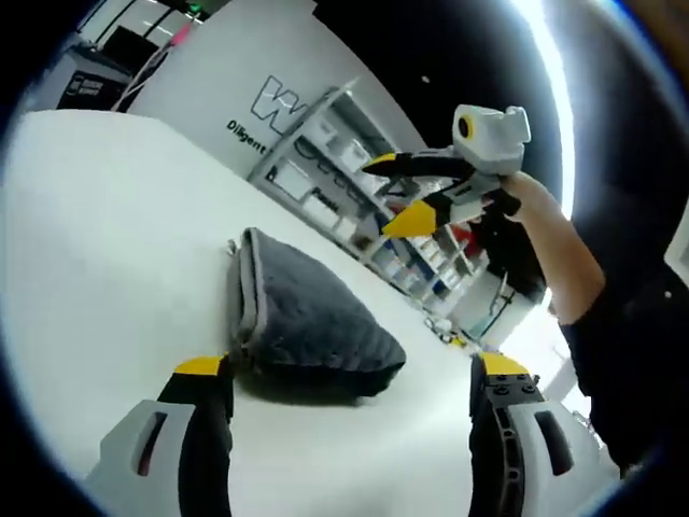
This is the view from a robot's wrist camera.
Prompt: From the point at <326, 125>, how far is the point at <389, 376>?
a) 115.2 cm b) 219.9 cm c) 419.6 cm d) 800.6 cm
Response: b)

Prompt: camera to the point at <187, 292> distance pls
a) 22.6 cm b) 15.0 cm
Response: b)

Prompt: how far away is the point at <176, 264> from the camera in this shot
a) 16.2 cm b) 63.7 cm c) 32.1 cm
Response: a)

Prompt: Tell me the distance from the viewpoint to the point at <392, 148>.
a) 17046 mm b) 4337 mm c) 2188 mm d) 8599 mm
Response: c)

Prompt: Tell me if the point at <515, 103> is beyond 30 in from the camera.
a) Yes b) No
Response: a)

